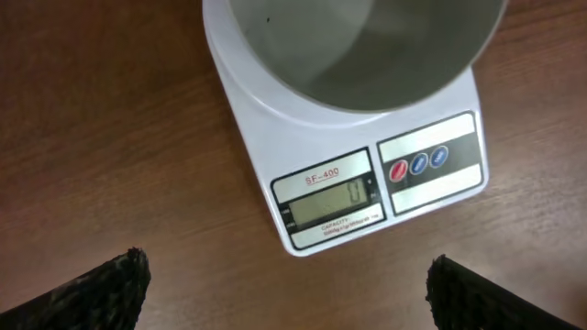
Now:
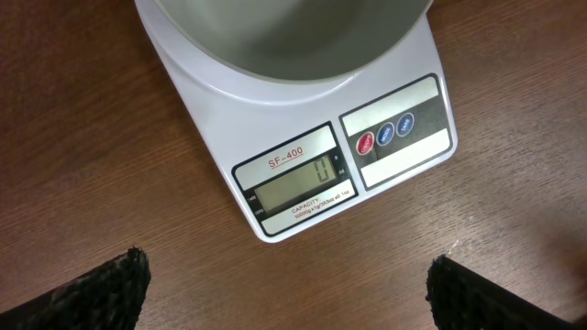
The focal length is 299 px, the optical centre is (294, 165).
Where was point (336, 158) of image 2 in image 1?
[369, 181]
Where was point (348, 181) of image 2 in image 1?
[378, 205]
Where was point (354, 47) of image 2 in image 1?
[403, 82]
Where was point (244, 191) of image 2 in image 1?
[279, 203]
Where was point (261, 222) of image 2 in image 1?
[291, 235]
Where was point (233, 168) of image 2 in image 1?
[272, 181]
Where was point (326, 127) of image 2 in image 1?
[364, 152]
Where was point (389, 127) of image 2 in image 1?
[423, 158]
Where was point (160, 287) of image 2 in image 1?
[186, 286]
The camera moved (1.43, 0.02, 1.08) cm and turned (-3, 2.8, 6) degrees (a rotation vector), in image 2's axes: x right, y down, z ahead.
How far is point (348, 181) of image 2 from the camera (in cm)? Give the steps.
In image 1: (378, 205)
Lens distortion: small
With the camera's turn undone = (378, 205) rotated by (3, -2.8, -6) degrees = (365, 181)
Disparity in x = 365 - 348 = 17 px
Pixels from centre = 365 - 294 = 71 px
Depth = (focal length × move right - pixels from centre × move ahead) / disparity = (299 × 1.43 - 71 × 1.08) / 17 = (427.57 - 76.68) / 17 = 350.89 / 17 = 20.6 cm
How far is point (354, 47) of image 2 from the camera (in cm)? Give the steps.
In image 1: (403, 82)
Lens distortion: small
With the camera's turn undone = (403, 82) rotated by (3, -2.8, -6) degrees = (378, 56)
Disparity in x = 378 - 354 = 24 px
Pixels from centre = 378 - 294 = 84 px
Depth = (focal length × move right - pixels from centre × move ahead) / disparity = (299 × 1.43 - 84 × 1.08) / 24 = (427.57 - 90.72) / 24 = 336.85 / 24 = 14.0 cm
